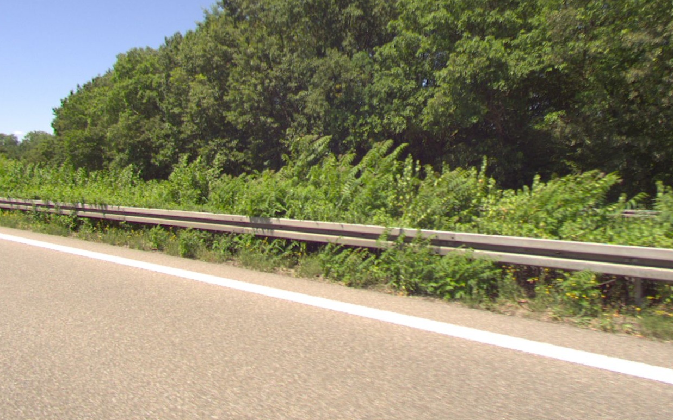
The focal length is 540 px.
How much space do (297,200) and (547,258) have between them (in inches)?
164

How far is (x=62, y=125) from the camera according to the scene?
7685cm

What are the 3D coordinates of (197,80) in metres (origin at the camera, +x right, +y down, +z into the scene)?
(-13.45, -12.11, 51.12)

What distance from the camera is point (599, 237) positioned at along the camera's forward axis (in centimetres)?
576

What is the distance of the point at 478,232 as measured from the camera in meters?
6.83

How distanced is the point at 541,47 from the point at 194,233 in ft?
82.7

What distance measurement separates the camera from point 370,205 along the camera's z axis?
324 inches

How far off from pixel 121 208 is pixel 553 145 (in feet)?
83.9

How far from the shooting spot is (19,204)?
15.7 m

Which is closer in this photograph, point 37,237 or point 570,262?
point 570,262

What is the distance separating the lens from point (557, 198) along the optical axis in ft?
23.0

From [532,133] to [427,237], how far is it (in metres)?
26.4

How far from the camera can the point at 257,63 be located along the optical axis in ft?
131

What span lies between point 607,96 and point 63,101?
7325 cm

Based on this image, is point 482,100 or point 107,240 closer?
point 107,240

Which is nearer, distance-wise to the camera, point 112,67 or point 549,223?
point 549,223

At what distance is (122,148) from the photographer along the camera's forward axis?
192ft

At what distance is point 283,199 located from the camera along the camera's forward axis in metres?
9.01

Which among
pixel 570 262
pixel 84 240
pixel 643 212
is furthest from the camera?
pixel 84 240

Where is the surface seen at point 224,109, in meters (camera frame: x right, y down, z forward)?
(-10.03, -8.78, 47.77)

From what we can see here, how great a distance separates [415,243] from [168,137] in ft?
197

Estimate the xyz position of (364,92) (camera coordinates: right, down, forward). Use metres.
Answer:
(1.76, -7.31, 34.13)

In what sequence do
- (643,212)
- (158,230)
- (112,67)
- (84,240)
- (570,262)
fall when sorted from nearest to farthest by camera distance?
(570,262), (643,212), (158,230), (84,240), (112,67)
